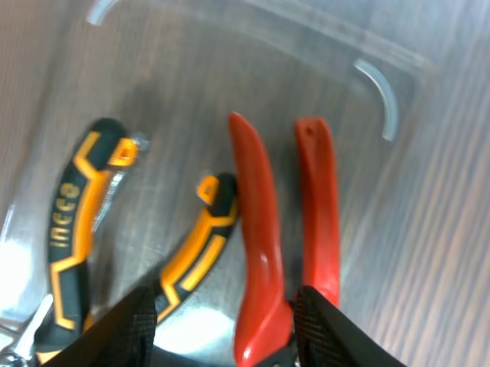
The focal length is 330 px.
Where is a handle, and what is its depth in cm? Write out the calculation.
Pixel: (185, 270)
Endpoints: (168, 315), (230, 174)
Apparent span = √((230 − 168)² + (315 − 174)²) = 154 px
True span ≈ 6.5 cm
Depth = focal length × true span ÷ apparent span = 330 × 6.5 ÷ 154 = 13.9 cm
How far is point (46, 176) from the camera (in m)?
0.151
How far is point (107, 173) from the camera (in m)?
0.122
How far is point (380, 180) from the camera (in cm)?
15.3
